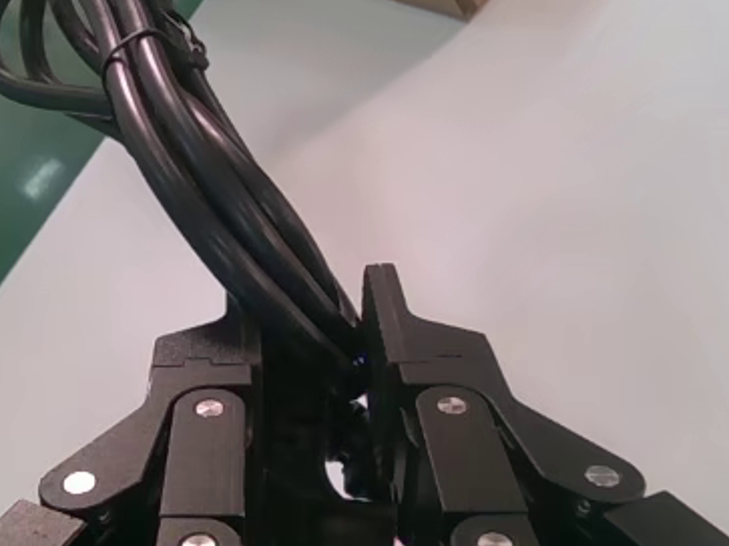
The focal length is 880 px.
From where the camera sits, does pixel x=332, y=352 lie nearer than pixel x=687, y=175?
Yes.
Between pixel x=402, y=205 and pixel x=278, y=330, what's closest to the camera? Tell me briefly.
Pixel x=278, y=330 is closer to the camera.
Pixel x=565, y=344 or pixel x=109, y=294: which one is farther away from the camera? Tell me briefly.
I'd go with pixel x=109, y=294.
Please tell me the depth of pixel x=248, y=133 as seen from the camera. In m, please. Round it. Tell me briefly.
The depth is 0.40 meters.
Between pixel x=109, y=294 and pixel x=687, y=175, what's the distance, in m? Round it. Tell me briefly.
Roughly 0.25 meters in a straight line.
